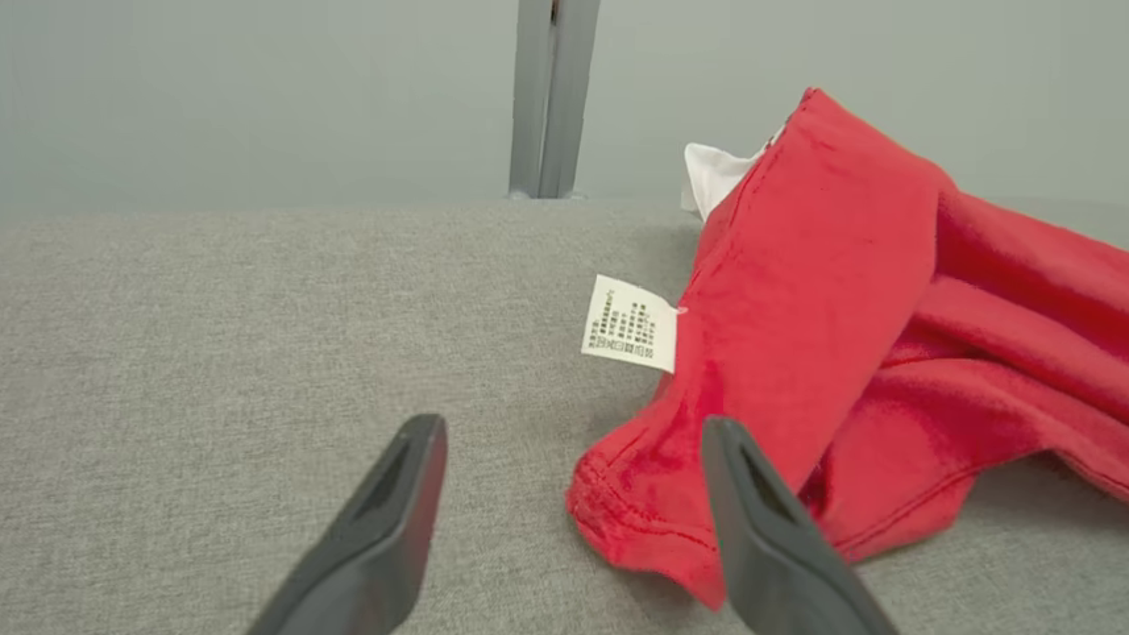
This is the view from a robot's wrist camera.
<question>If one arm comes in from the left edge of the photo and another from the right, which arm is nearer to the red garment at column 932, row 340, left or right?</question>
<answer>Right.</answer>
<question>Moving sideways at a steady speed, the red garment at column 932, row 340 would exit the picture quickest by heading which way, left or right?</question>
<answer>Right.</answer>
